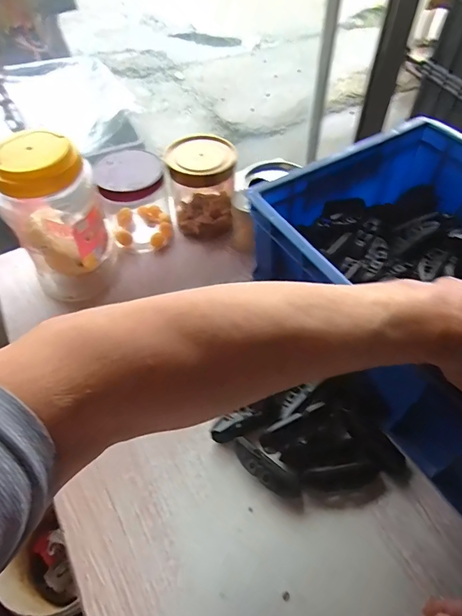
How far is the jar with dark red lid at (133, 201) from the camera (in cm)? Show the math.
Opposite edges: (125, 149), (141, 252)
Physical size: about 13.6 cm
Apparent size = sqrt((141 - 125)^2 + (252 - 149)^2) = 104 px
Focal length: about 400 px
Depth = focal length * physical size / apparent size = 400 * 13.6 / 104 = 52.3 cm
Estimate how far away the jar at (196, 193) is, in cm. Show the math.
Opposite edges: (200, 134), (200, 240)
Physical size: about 13.7 cm
Apparent size = 240 - 134 = 106 px
Depth = focal length * physical size / apparent size = 400 * 13.7 / 106 = 51.7 cm
